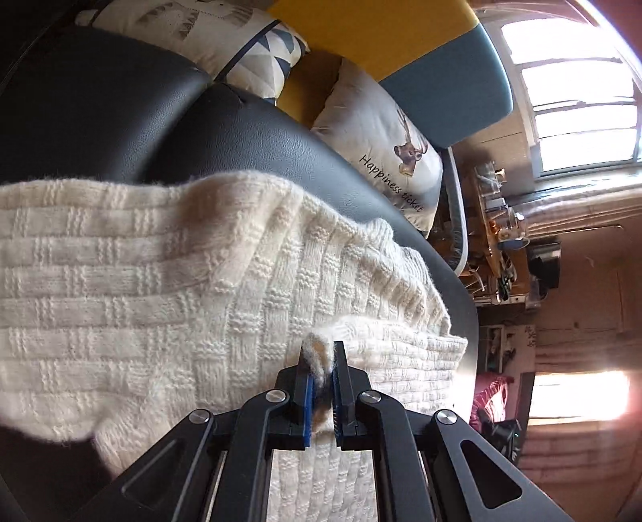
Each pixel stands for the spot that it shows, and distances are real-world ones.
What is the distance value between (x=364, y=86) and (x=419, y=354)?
0.564m

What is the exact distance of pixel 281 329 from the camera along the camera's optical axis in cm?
15.5

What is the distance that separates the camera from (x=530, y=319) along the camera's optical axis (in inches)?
68.94

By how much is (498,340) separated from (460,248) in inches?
78.56

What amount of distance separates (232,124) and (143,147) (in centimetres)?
7.1

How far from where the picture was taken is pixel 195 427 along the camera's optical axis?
6.1 centimetres

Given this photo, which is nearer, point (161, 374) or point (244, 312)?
point (161, 374)

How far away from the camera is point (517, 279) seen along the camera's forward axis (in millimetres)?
1467

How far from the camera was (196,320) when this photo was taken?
0.116 metres

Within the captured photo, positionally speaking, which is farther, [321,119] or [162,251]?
[321,119]

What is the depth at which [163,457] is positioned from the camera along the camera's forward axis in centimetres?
4.6

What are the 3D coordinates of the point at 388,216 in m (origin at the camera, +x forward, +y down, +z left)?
(0.289, -0.078, -0.083)

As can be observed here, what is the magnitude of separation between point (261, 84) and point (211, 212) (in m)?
0.347

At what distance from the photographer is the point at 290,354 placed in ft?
0.515

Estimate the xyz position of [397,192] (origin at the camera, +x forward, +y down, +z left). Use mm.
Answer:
(586, -225, -196)

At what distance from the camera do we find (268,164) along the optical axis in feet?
0.568

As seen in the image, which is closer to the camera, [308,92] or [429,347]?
[429,347]

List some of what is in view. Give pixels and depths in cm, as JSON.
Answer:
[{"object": "sofa", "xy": [261, 137], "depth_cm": 17.0}, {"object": "sweater", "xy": [161, 273], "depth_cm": 10.5}]
